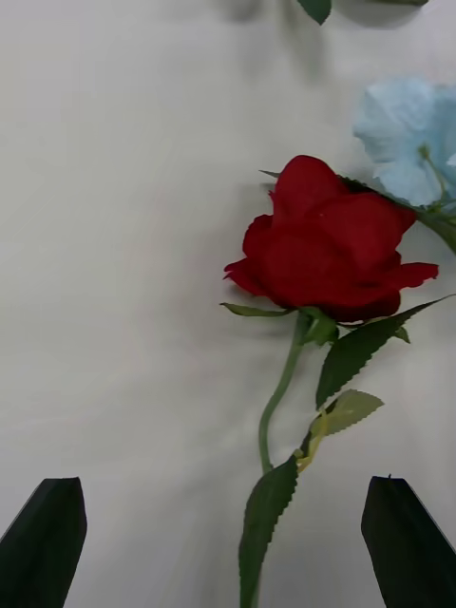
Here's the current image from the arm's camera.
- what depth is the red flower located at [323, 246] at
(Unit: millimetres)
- 153 mm
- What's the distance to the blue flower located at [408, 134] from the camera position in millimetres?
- 166 mm
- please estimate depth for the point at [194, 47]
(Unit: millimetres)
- 215 mm
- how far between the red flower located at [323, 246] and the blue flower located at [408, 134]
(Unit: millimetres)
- 69 mm
